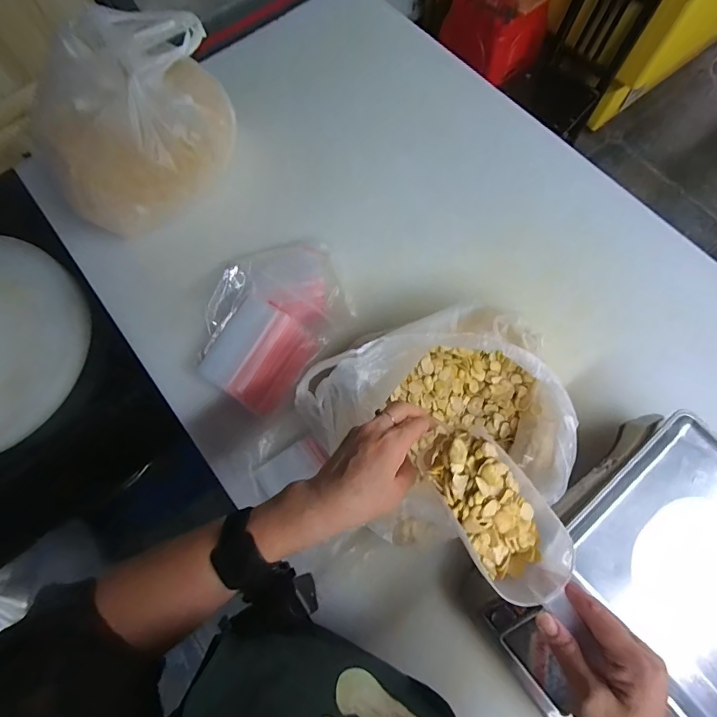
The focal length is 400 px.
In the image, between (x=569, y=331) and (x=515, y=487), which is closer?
(x=515, y=487)

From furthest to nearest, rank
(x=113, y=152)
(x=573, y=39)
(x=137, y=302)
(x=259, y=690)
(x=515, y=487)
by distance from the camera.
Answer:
(x=573, y=39)
(x=137, y=302)
(x=113, y=152)
(x=515, y=487)
(x=259, y=690)

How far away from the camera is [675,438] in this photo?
44.8 cm

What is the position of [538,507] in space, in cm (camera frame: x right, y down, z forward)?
(16.2, 13.4, 35.9)

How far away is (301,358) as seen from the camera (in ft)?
1.897

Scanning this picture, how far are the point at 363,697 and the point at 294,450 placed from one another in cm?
30.0

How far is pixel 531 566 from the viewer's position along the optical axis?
0.351m

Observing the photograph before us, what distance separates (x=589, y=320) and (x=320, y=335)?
43.8 cm

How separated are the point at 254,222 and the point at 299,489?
21.34 inches

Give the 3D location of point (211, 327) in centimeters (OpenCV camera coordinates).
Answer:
(-21.8, -4.5, 59.1)

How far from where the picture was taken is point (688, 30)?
1.661m

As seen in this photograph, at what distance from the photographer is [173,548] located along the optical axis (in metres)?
0.332

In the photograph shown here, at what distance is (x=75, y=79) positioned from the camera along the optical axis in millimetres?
566

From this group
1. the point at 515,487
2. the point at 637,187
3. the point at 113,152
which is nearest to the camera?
the point at 515,487

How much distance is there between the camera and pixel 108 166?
0.559m

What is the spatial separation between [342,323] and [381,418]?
25.6cm

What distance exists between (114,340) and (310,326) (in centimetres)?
38.6

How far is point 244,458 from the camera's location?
54.5cm

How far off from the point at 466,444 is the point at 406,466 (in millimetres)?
59

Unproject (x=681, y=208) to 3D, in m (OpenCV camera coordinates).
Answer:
(1.337, -0.623, 1.652)

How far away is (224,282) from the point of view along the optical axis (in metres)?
0.595

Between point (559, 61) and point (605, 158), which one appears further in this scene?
point (605, 158)

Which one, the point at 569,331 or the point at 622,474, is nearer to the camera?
the point at 622,474
